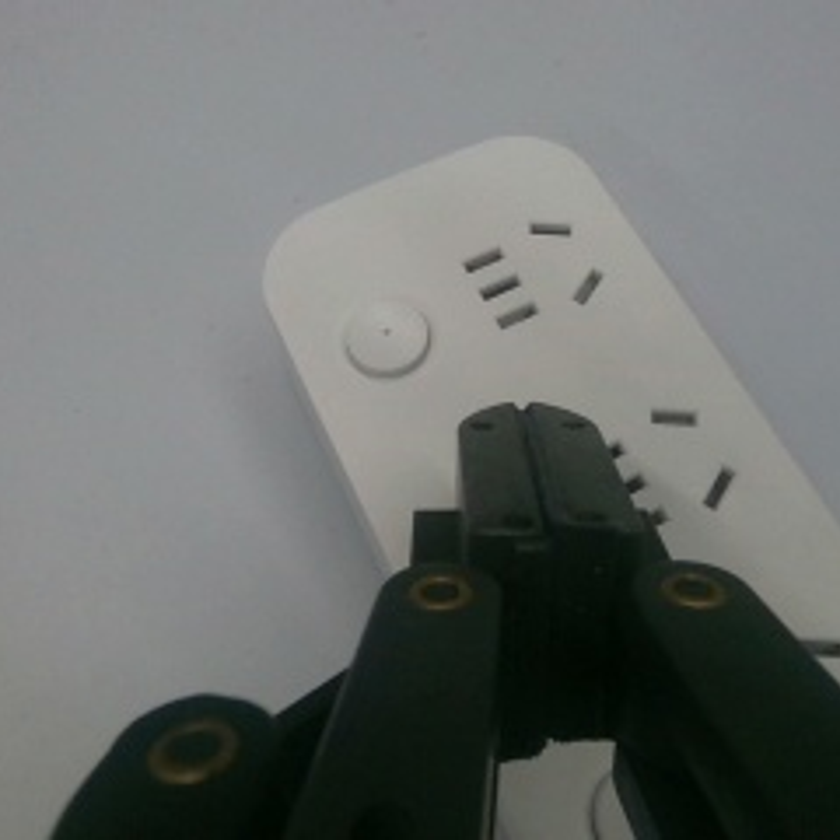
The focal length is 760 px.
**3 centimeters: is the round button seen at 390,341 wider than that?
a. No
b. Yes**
a.

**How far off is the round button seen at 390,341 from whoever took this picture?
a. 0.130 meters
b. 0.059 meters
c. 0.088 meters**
a.

